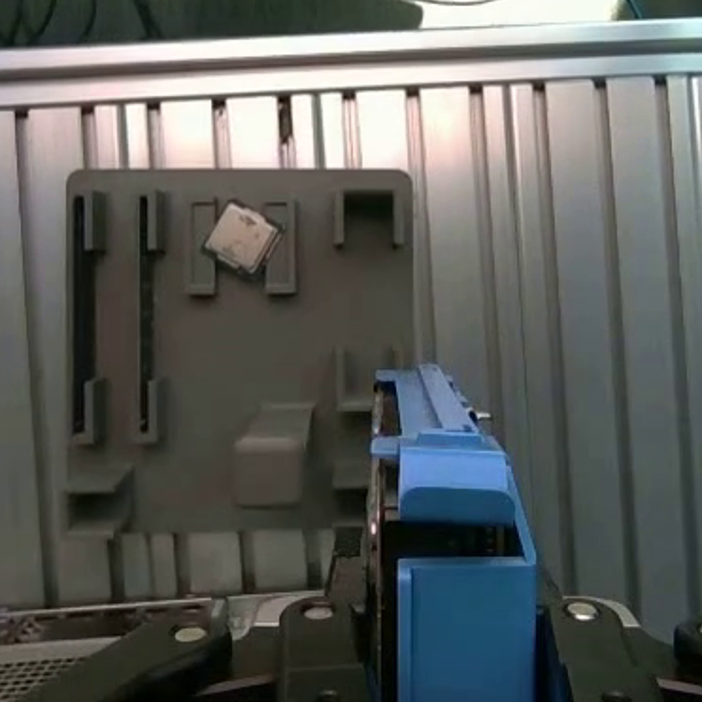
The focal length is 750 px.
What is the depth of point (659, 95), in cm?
48.0
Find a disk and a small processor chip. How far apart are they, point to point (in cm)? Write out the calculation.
Disk: at (450, 518), depth ≈ 11.6 cm
Small processor chip: at (244, 236), depth ≈ 43.9 cm
Gap across the image ≈ 11.3 cm
Depth gap = 43.9 - 11.6 = 32.3 cm
Straight-line distance = √(gap across the image² + depth gap²) = √(11.3² + 32.3²) = 34.2 cm
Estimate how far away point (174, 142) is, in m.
0.458
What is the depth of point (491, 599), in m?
0.111
